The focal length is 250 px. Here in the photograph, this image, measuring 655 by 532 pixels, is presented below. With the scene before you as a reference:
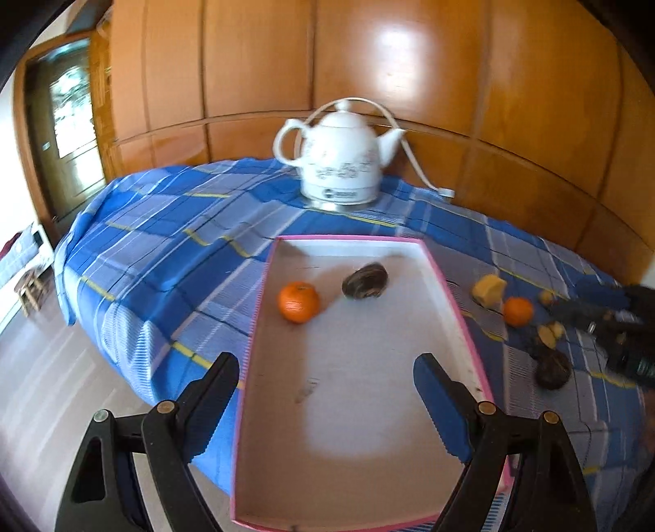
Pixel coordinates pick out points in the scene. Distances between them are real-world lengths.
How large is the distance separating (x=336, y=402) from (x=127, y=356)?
0.232 m

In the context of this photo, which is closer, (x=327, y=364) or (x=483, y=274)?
(x=327, y=364)

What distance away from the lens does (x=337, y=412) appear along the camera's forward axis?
17.8 cm

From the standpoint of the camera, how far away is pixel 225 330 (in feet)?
0.766

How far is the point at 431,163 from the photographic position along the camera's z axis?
0.488 meters

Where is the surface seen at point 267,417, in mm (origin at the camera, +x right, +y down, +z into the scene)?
(-45, 102, 173)

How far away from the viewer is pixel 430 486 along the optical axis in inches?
5.07

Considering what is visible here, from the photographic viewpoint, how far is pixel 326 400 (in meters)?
0.186

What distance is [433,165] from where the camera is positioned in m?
0.491

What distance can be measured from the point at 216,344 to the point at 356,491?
177mm

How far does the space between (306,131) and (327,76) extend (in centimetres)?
22.3

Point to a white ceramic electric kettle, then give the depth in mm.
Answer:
(339,164), 374 mm

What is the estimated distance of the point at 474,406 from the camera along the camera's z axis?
0.220 feet

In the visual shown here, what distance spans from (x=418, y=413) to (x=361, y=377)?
0.058 metres

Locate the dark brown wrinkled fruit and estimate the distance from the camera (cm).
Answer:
(365,281), 25.0 cm

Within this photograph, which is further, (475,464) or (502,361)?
(502,361)

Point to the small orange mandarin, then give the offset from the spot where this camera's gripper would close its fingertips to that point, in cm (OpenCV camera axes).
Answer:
(298, 301), offset (-2.4, -2.0, 9.3)

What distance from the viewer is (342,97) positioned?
0.462 m

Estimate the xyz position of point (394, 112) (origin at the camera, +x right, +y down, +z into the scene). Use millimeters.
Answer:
(152, -382, 445)

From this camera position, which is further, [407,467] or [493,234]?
[493,234]
